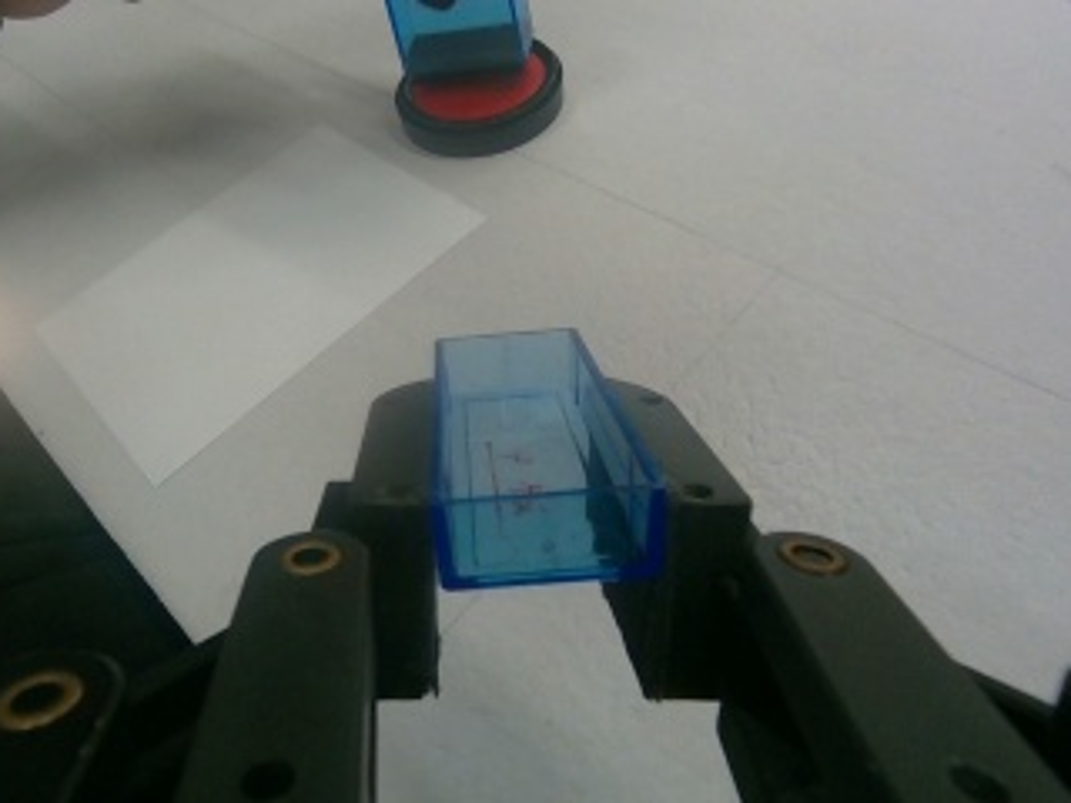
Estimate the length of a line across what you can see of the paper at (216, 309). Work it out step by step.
True span: about 14.3 cm
Endpoints: (95, 407), (389, 169)
Apparent span = sqrt((389 - 95)^2 + (407 - 169)^2) = 378 px
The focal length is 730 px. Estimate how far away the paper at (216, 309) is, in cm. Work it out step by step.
Depth = focal length * true span / apparent span = 730 * 14.3 / 378 = 27.6 cm
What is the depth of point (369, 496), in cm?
7.8
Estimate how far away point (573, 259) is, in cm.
24.8
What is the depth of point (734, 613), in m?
0.073
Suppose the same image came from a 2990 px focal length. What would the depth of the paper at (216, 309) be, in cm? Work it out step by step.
Depth = focal length * true span / apparent span = 2990 * 14.3 / 378 = 113.1 cm
